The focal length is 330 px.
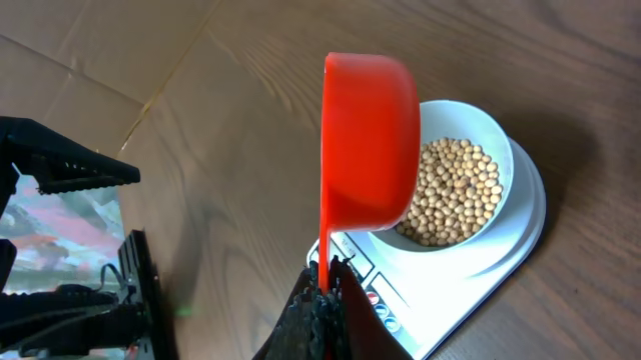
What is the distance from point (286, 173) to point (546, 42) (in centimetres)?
32.1

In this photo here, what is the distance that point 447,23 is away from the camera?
1.224ft

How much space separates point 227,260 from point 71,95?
644 millimetres

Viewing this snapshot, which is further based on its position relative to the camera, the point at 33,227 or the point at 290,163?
the point at 33,227

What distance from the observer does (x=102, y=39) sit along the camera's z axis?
746mm

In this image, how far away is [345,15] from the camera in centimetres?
49.2

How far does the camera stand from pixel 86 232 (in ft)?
3.28

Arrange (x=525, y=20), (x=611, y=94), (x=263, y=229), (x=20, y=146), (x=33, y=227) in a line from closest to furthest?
(x=20, y=146), (x=611, y=94), (x=525, y=20), (x=263, y=229), (x=33, y=227)

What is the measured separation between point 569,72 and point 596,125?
0.06 m

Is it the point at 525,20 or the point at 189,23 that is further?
the point at 189,23

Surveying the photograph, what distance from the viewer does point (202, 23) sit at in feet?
2.72

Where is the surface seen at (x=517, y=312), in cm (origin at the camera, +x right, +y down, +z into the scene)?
(15.2, 10.3, 24.5)

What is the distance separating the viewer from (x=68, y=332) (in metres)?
0.42

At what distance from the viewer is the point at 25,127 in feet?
0.72

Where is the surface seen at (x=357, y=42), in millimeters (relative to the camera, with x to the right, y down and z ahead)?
(56, -191, 455)

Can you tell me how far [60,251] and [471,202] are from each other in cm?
118.1

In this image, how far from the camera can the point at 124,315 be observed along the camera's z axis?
19.12 inches

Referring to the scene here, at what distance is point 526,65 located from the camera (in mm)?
302

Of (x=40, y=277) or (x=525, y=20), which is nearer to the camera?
(x=525, y=20)

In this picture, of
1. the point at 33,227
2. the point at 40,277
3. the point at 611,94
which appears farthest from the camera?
the point at 40,277

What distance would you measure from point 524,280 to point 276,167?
32.4 centimetres

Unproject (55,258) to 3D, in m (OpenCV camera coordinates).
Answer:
(-0.800, 0.246, 0.983)

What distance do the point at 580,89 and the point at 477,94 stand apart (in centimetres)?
8.1
